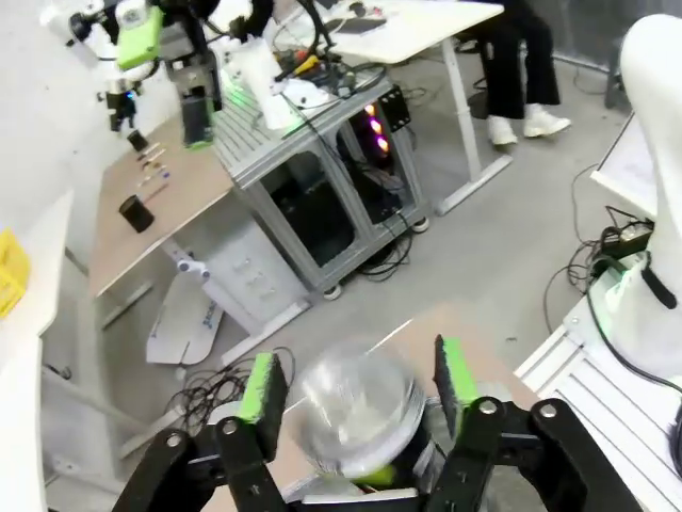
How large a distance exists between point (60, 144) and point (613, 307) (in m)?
2.850

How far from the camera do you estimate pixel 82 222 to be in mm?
2301

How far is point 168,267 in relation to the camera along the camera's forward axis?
2269mm

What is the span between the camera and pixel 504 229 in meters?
1.496

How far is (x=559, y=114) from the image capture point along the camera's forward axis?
181.3 cm

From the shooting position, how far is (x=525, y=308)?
125.9 cm

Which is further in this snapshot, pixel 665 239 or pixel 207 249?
pixel 207 249

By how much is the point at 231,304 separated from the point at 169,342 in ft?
1.800

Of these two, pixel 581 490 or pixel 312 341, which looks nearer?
pixel 581 490

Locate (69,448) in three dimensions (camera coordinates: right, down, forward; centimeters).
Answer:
(-116.0, 79.6, 121.9)

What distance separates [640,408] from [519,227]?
48.06 inches

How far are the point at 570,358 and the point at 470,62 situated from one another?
8.565 feet

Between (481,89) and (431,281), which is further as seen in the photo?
(481,89)

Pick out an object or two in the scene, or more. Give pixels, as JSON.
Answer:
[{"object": "silver-ended can", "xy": [357, 410]}]

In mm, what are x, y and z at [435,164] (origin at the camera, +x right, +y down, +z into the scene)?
(482, -498, 1904)

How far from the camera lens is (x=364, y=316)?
1498 mm

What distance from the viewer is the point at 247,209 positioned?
1.418 meters

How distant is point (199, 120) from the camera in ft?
0.799
